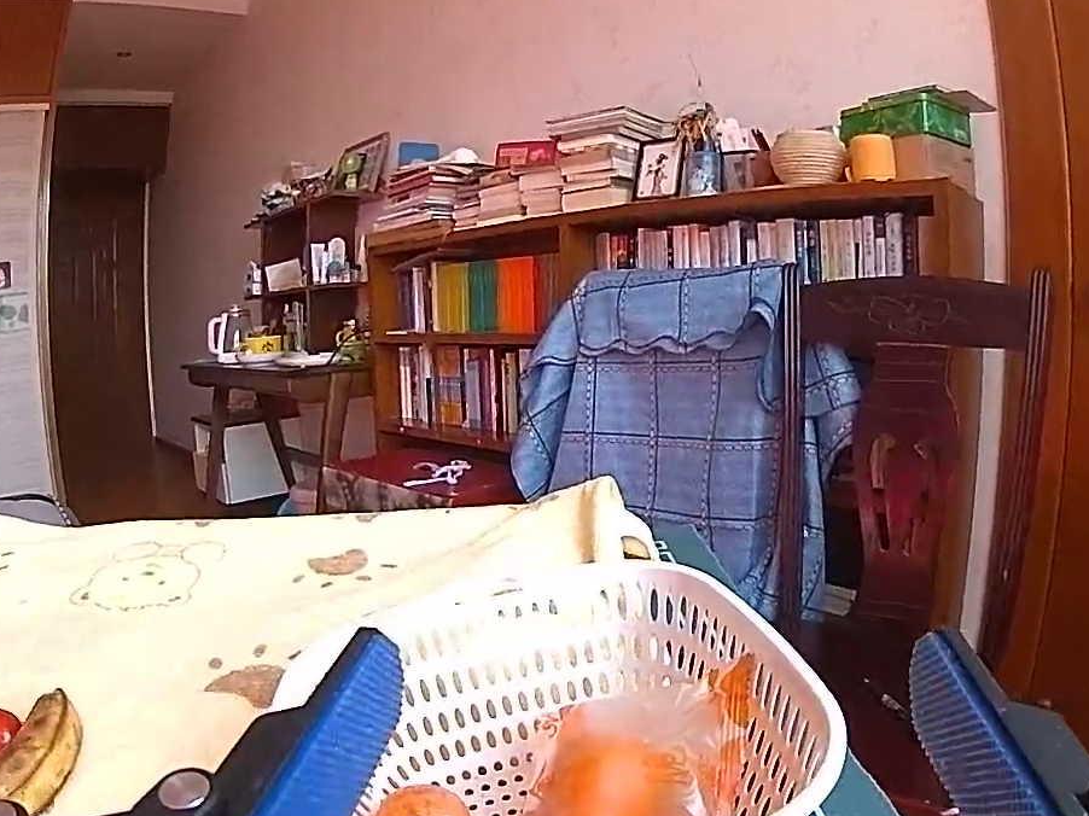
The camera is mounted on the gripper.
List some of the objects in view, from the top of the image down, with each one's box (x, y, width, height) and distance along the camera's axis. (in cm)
green box: [840, 84, 152, 63], 110.2 cm
brown wooden door: [48, 169, 105, 337], 417.1 cm
wooden bookshelf: [367, 179, 616, 439], 112.3 cm
wooden bookshelf: [243, 193, 122, 157], 271.2 cm
blue plaid cloth: [511, 264, 349, 354], 126.9 cm

